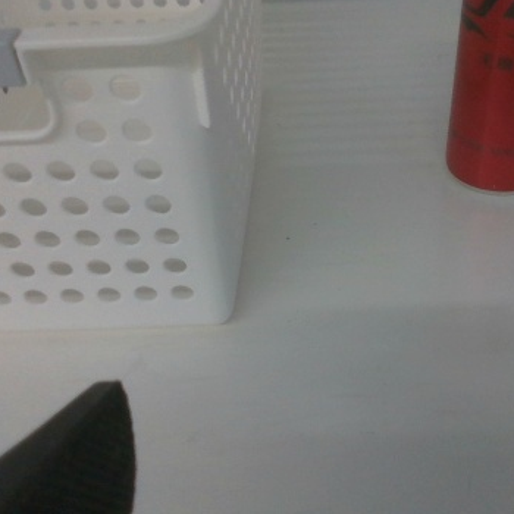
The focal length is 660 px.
What lateral offset do the fingertips have to make up to be aligned with the red cola can in centimetres? Roughly is fine. Use signs: + is left. -8
Is the dustbin at a distance of less than 6.9 cm from the tips of the gripper fingers? True or false? False.
How far is the red cola can in front of your fingers, counting only the direction they point in centimetres? Roughly is fine. 21
Homework: in the wrist camera image, how far above or below the gripper axis is the red cola can in centimetres? Roughly is fine. Positive means up. 3
